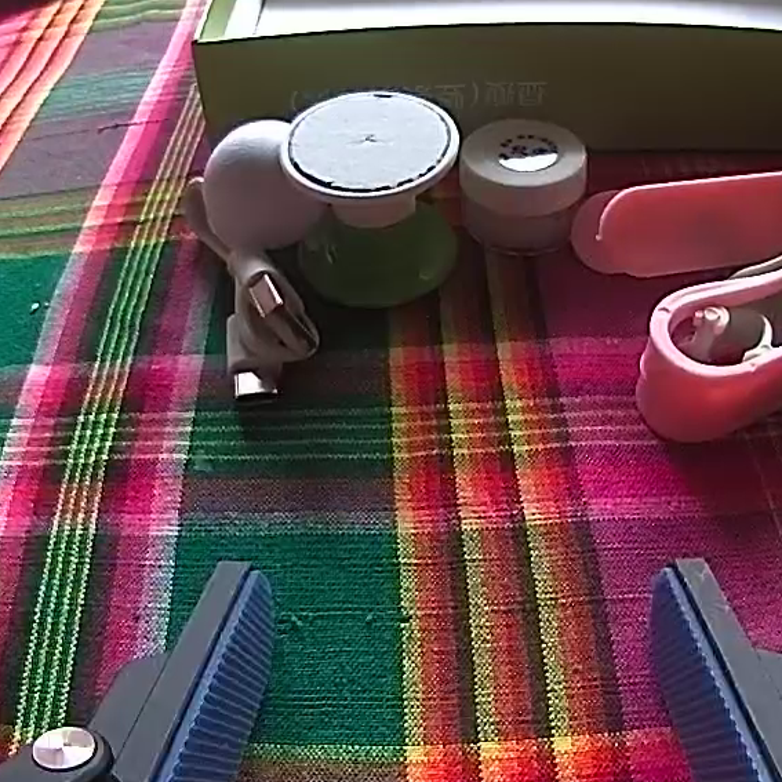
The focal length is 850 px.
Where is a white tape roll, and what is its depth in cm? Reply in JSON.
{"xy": [523, 182], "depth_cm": 16.8}
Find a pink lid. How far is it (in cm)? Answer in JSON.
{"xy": [688, 224], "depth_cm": 15.9}
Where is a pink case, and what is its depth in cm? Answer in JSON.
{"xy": [737, 355], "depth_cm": 14.6}
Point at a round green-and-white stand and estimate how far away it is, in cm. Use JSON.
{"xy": [371, 203], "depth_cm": 14.9}
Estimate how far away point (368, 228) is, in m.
0.169
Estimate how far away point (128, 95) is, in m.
0.239
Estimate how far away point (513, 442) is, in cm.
14.9
